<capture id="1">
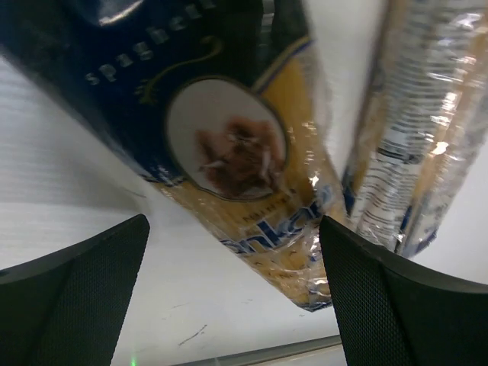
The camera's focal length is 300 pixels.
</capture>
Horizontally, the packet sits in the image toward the right.
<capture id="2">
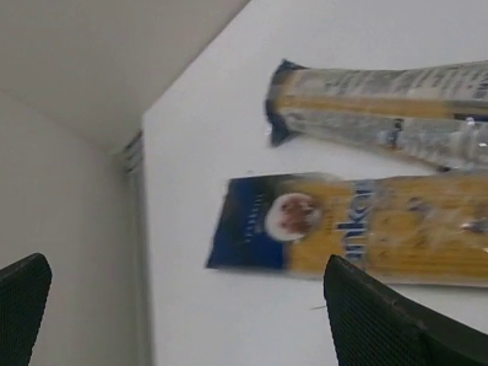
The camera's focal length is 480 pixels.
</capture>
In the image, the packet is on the right.
